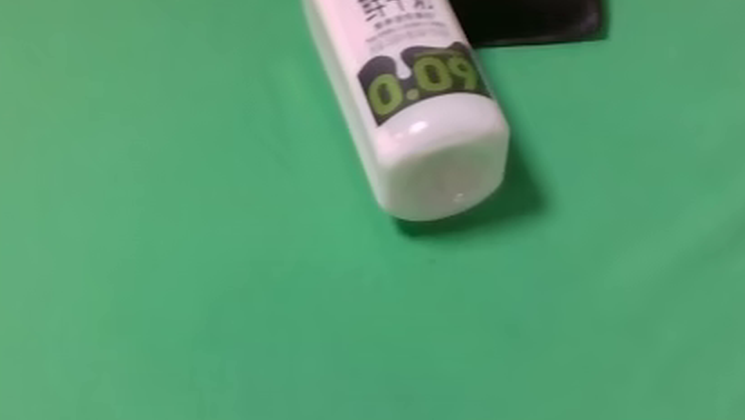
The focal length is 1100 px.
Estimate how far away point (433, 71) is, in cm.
34.4
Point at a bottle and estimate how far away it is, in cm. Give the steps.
Position in the image: (424, 114)
Endpoints: (328, 72), (456, 22)
Apparent size = sqrt((456 - 328)^2 + (72 - 22)^2) = 137 px
Actual size ≈ 4.6 cm
Distance from the camera = focal length * actual size / apparent size = 1100 * 4.6 / 137 = 36.9 cm
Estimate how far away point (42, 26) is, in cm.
43.0
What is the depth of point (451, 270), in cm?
37.6
